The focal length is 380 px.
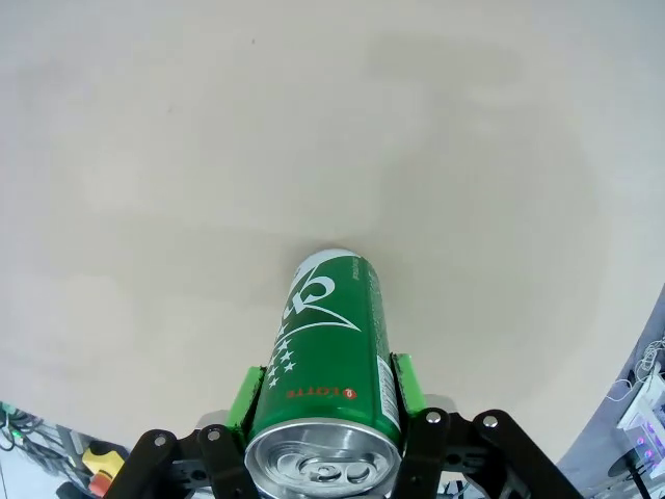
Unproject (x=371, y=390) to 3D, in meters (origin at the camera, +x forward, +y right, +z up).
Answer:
(0.117, 0.014, -0.042)

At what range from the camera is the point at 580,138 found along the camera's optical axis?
16.9 centimetres

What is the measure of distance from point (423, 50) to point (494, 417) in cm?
17.2

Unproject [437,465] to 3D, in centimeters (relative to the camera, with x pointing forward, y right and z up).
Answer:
(9.4, 3.2, -5.8)

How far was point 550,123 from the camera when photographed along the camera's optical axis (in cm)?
17.1

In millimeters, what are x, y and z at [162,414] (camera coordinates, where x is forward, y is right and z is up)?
(347, -171, -159)

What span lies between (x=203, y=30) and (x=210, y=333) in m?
0.213

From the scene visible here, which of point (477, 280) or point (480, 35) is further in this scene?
point (477, 280)

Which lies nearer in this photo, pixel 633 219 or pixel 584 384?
pixel 633 219

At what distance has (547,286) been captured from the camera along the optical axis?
0.209 metres

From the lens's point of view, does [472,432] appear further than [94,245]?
No

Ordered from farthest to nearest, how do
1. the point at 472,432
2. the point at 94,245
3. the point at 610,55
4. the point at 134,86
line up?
1. the point at 94,245
2. the point at 134,86
3. the point at 610,55
4. the point at 472,432

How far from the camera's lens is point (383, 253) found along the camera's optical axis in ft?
0.730

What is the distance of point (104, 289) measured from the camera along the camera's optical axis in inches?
11.32

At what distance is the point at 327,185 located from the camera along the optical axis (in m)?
0.212

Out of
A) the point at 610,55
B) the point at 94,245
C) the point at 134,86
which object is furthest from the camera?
the point at 94,245

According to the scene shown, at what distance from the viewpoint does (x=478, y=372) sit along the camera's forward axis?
24.6 centimetres

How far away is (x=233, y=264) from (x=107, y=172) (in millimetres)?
117

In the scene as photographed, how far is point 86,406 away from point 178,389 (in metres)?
0.194

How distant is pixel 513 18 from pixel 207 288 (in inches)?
10.18

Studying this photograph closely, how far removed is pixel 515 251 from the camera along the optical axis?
0.673 feet

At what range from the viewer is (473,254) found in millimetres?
211

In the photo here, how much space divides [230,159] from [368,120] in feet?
0.279
